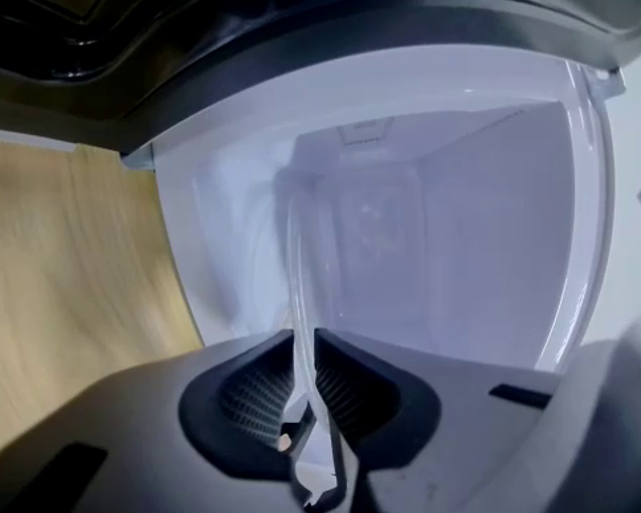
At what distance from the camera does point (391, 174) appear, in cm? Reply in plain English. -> Around 30.0 cm.
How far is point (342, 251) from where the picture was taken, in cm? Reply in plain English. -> 35.1 cm, roughly.
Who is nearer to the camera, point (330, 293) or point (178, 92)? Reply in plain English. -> That's point (178, 92).
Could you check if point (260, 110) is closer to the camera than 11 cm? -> Yep.
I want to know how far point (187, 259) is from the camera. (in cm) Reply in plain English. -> It's about 9.7 cm away.
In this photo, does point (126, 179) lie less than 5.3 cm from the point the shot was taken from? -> Nope.
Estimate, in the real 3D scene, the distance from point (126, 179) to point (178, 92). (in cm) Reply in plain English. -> The distance is about 7.2 cm.
